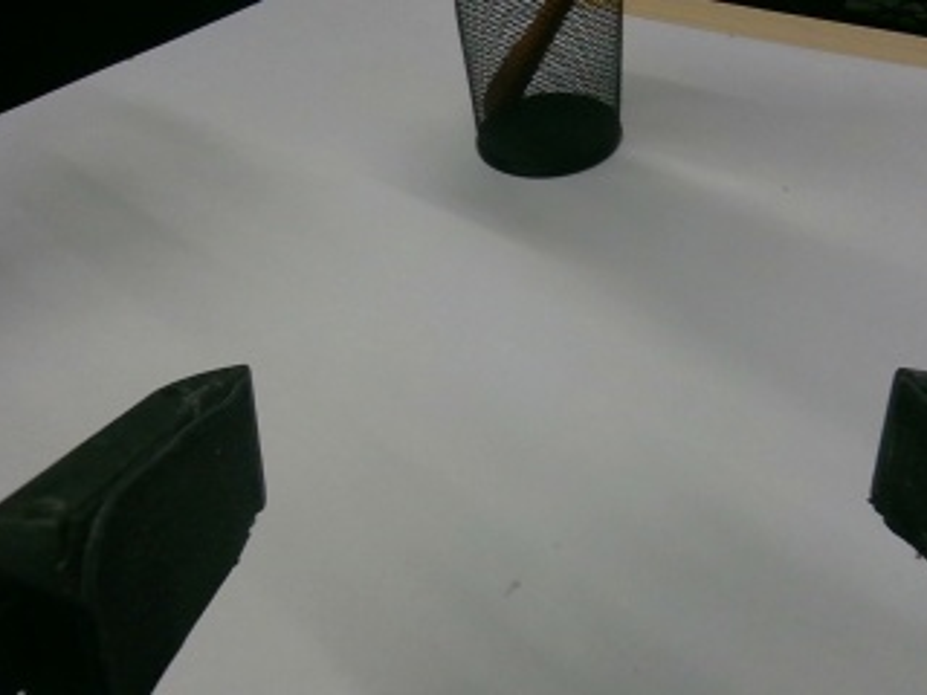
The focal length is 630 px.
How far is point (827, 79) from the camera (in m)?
0.368
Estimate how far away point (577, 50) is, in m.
0.288
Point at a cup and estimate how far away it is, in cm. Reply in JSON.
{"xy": [546, 73], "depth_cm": 29.3}
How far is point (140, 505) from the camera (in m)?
0.061
